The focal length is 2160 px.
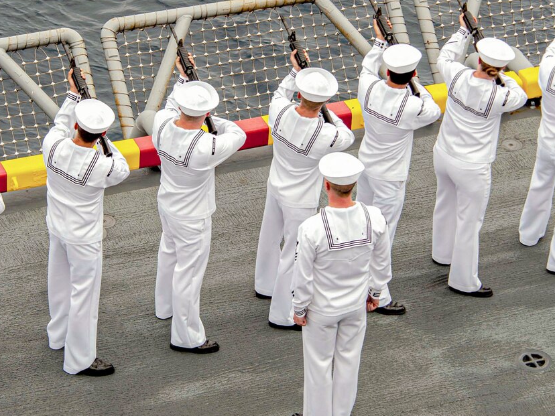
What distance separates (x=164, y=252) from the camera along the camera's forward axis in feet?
44.7

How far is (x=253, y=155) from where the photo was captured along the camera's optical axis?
17951 millimetres

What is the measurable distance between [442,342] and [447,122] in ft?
5.22

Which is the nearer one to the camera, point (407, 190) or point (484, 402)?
point (484, 402)

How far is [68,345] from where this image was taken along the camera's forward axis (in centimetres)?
1304

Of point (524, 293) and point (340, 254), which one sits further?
point (524, 293)

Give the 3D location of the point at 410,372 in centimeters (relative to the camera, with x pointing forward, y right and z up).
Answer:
(1334, 82, -102)

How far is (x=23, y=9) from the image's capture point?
28.2m

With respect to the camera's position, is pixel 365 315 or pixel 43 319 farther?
pixel 43 319

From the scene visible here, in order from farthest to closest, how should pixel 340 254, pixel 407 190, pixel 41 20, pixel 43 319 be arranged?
1. pixel 41 20
2. pixel 407 190
3. pixel 43 319
4. pixel 340 254

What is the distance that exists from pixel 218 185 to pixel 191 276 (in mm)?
3746

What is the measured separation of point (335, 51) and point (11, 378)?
14.4 meters

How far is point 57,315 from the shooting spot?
13.4 metres

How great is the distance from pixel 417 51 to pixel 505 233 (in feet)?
9.73

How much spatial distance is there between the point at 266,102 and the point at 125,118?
8629mm

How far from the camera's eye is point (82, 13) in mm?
27931

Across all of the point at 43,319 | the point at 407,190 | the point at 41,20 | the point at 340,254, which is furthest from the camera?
the point at 41,20

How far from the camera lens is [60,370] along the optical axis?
13242 mm

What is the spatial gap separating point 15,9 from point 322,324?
17.2 metres

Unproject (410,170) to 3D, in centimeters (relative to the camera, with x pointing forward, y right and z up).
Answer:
(1752, 108, 30)

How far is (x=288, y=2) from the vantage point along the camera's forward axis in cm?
1822

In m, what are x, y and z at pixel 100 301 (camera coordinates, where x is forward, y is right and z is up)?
(14.53, -1.20, -0.63)

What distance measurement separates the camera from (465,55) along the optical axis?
1946 cm
